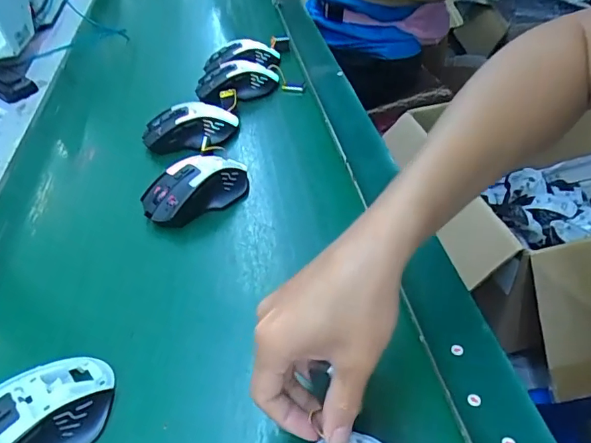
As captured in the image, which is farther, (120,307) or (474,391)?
(120,307)

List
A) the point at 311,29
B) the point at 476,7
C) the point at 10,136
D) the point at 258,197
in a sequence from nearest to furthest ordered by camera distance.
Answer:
the point at 258,197
the point at 10,136
the point at 311,29
the point at 476,7

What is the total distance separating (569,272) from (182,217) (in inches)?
17.07

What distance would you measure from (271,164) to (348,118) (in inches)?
4.50

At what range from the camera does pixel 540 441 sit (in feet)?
0.965

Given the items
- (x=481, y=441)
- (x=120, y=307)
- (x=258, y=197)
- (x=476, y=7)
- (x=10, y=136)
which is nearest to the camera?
(x=481, y=441)

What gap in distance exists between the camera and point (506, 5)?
6.414 ft

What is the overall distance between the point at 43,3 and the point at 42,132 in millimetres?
445

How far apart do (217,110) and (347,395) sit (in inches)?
16.87

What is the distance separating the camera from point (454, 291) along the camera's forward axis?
0.380 meters

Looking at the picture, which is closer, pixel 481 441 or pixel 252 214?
pixel 481 441

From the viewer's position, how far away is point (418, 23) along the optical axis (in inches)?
39.72

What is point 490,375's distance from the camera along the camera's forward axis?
1.081 ft

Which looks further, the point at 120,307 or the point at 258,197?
the point at 258,197

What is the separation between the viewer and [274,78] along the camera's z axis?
0.691m

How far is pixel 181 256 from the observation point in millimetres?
464

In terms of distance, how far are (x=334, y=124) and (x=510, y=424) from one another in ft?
1.287

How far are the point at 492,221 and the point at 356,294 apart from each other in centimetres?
36.1

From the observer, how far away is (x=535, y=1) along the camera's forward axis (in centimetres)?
186.1

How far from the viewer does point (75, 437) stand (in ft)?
1.044

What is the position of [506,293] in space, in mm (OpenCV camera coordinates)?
(266, 91, 600)

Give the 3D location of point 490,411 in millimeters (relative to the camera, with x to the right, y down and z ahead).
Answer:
(128, 124, 311)

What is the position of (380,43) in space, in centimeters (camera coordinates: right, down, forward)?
(18.4, -38.6, 103.2)
